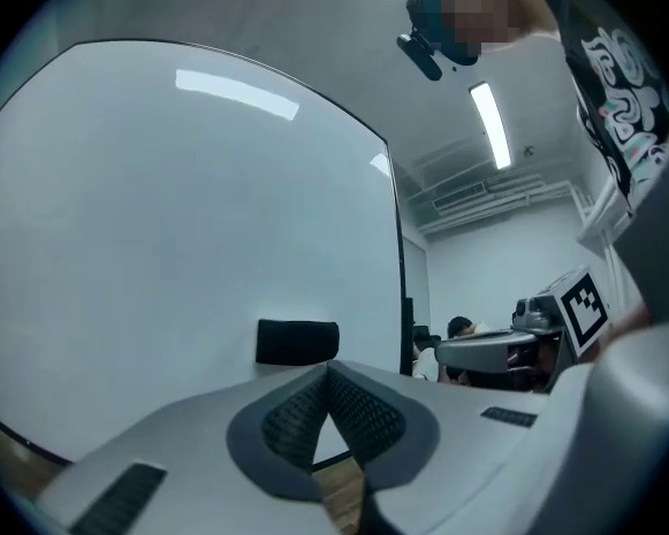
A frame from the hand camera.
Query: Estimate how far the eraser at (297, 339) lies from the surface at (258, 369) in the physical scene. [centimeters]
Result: approx. 6.4 cm
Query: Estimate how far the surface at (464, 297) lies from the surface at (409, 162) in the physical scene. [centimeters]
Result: approx. 233.6 cm
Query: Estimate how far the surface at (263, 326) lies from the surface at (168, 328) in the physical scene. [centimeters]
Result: approx. 10.8 cm
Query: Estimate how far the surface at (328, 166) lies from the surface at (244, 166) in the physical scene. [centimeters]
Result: approx. 17.4 cm
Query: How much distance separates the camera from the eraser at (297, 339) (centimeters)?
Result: approx. 19.5 cm
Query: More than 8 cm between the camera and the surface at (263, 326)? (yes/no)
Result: yes
